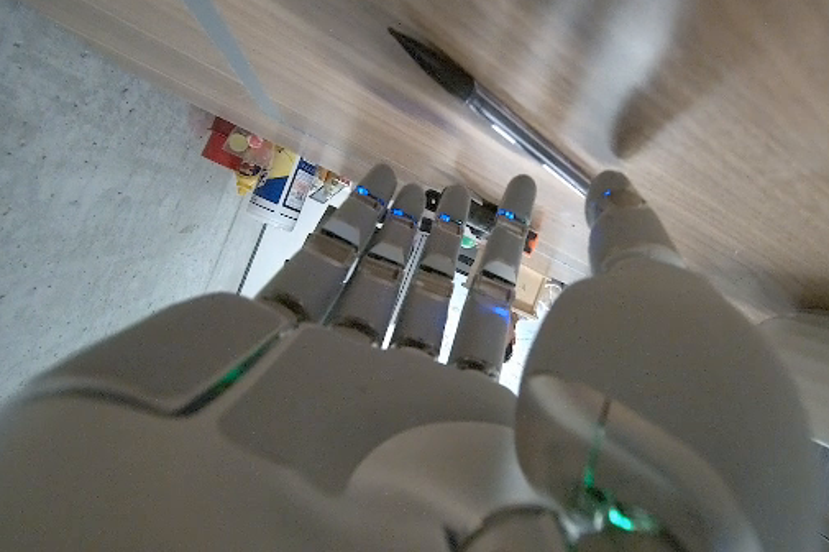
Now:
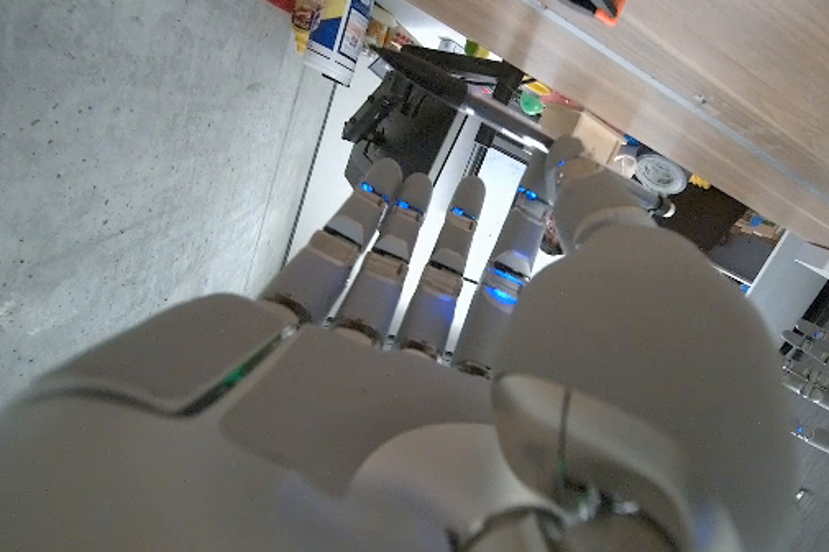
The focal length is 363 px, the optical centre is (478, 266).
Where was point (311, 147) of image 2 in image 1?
[239, 273]
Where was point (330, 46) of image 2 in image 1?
[275, 201]
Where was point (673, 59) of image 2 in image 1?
[577, 261]
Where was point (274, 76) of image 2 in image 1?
[211, 214]
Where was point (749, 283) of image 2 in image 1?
hidden
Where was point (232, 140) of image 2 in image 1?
[157, 283]
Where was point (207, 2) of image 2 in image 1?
[152, 170]
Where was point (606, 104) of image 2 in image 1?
[530, 261]
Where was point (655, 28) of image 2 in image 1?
[561, 248]
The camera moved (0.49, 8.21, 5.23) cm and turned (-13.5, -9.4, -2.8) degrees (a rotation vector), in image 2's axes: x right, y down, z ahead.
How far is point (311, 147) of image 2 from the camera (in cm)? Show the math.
Match in image 1: (239, 273)
Lens distortion: small, but non-square pixels can throw off triangulation
Depth by eye ≈ 204.1 cm
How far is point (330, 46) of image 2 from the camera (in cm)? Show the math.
Match in image 1: (275, 201)
Lens distortion: small, but non-square pixels can throw off triangulation
Depth by eye ≈ 78.2 cm
